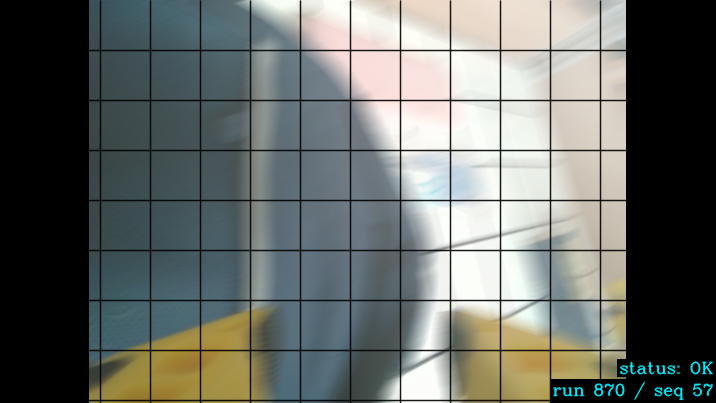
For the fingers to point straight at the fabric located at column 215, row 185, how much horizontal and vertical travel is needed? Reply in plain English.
Centering the claw on the fabric located at column 215, row 185 means moving it 3 in left and 0 in up.
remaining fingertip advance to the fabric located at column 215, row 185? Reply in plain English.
The approach-axis offset between the TCP and the fabric located at column 215, row 185 is 3 in.
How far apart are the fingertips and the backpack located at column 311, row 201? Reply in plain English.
The distance from the fingertips to the backpack located at column 311, row 201 is 4 in.
